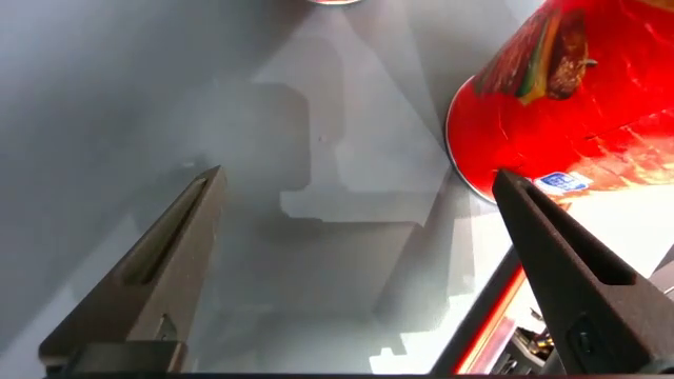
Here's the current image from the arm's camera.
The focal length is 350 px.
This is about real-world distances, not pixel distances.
point (385, 259) to point (22, 363) straight line	14.5 cm
point (633, 303) z distance from camera	7.3 cm
point (277, 16) ↔ point (269, 84) distance	3.5 cm
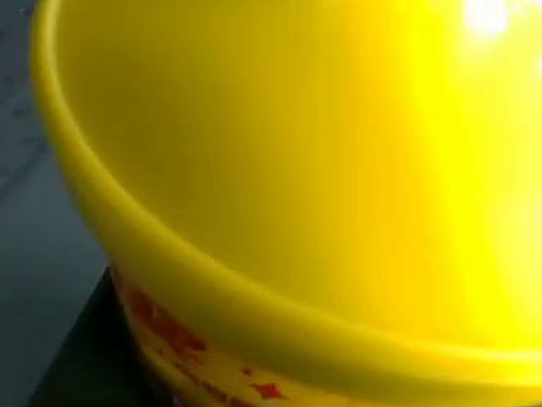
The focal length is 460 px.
point (45, 351) to point (4, 154) straight line	11.3 cm
point (45, 351) z distance from camera	21.9 cm
point (93, 272) ↔ point (9, 62) distance	11.7 cm
